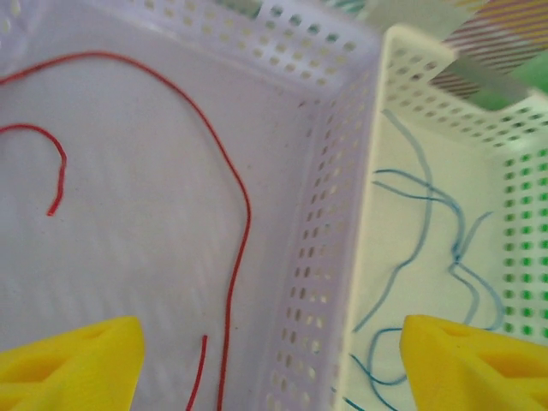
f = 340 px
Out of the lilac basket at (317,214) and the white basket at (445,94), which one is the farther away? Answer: the white basket
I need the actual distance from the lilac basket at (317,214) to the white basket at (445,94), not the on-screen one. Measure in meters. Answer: 0.165 m
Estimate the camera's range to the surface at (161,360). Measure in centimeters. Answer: 22.6 cm
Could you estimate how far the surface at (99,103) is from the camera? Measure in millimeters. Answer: 247 mm
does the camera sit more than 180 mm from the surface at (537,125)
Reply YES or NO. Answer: YES
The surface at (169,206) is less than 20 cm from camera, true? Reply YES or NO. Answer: NO
